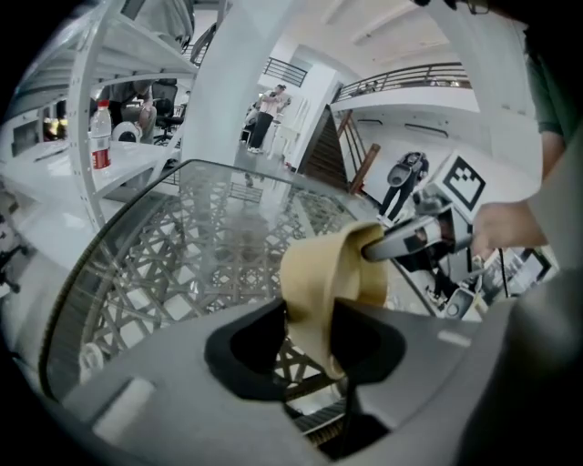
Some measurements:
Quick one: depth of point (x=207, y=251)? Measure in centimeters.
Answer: Around 17.5 cm.
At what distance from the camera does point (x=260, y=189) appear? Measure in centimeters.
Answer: Around 40.2 cm.
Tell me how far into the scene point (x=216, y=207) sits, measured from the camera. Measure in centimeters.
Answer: Around 25.8 cm.
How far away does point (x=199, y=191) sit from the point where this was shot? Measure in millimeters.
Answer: Around 273 mm.
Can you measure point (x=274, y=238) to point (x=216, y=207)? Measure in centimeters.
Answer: Around 13.8 cm.
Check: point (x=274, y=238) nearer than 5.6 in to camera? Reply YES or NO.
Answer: NO.
